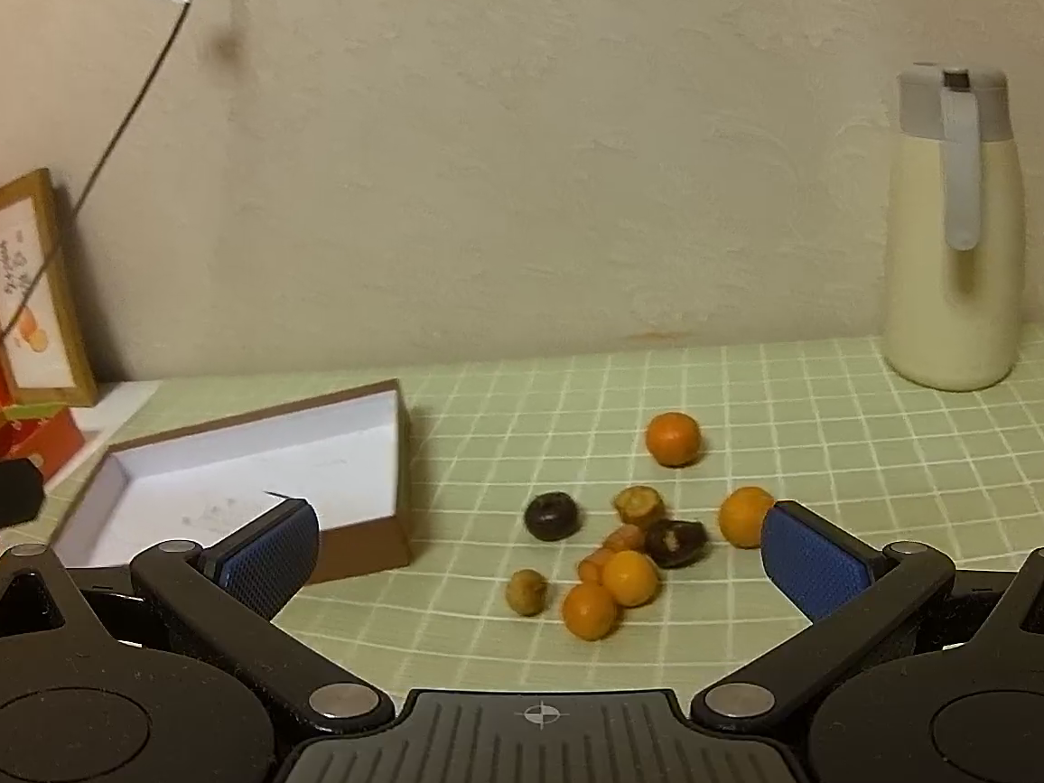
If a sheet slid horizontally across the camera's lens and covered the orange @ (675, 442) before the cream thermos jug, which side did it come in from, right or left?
left
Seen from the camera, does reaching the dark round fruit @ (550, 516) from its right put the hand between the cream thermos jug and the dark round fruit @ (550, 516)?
yes
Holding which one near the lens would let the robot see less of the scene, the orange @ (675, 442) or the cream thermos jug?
the cream thermos jug
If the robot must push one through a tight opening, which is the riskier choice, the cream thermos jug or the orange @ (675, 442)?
the cream thermos jug
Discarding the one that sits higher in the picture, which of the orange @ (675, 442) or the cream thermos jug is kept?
the orange
